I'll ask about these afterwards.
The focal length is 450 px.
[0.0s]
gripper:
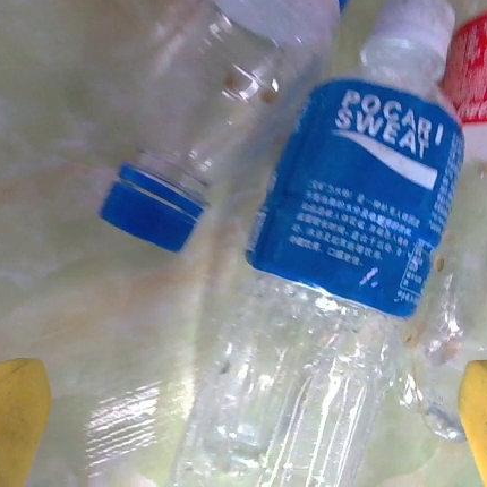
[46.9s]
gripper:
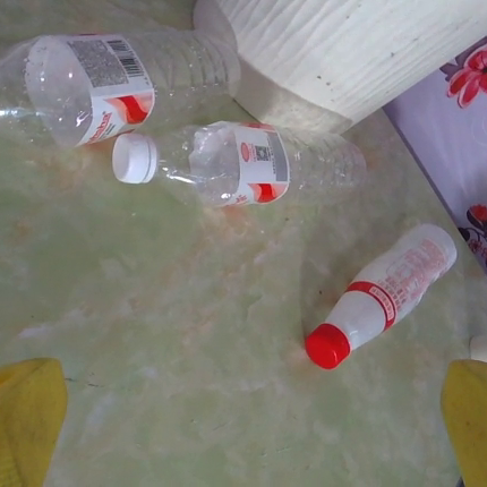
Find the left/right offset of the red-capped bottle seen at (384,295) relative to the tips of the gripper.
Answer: Right by 0.103 m
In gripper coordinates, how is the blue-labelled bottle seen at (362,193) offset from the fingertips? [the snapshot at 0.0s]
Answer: Right by 0.033 m, up by 0.011 m, forward by 0.054 m
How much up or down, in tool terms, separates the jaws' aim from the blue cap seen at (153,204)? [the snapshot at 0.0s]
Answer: Up by 0.011 m
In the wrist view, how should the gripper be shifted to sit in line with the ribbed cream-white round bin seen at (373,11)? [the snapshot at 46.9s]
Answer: Right by 0.087 m, up by 0.044 m
